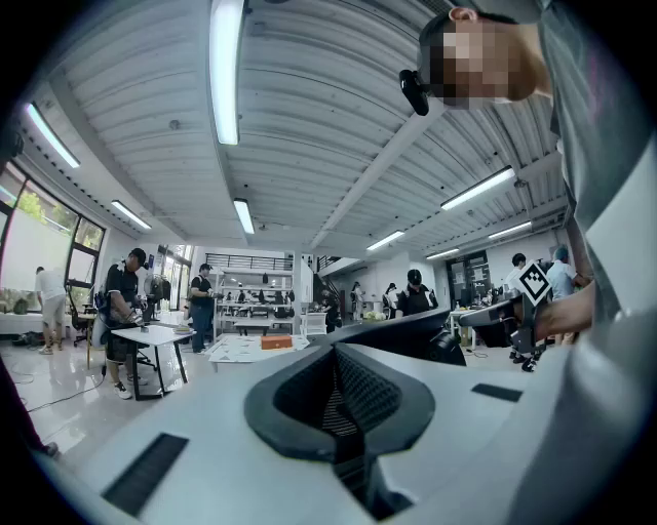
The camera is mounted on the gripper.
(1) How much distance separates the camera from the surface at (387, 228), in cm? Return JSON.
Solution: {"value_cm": 368.3}
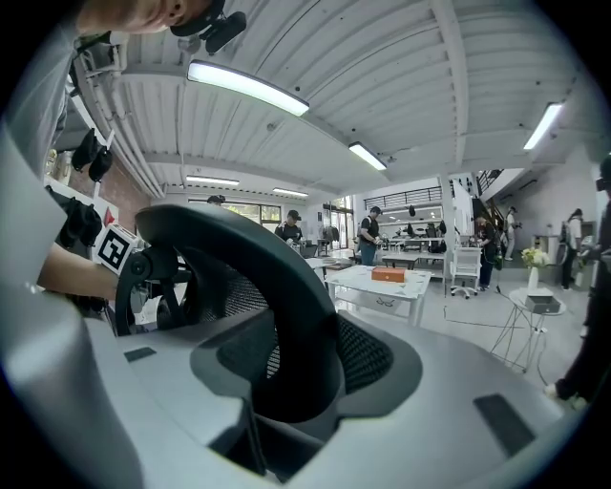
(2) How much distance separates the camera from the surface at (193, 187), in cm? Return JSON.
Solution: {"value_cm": 369.6}
